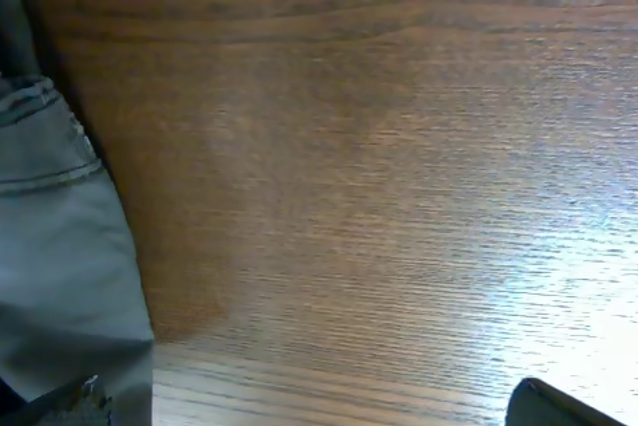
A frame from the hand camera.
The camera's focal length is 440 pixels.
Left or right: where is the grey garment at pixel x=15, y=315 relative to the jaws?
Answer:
left
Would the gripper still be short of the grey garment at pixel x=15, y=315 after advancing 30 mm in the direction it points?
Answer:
yep
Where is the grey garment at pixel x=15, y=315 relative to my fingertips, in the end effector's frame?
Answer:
114 mm left / 25 mm down / 68 mm forward
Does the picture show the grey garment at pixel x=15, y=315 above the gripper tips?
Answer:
yep
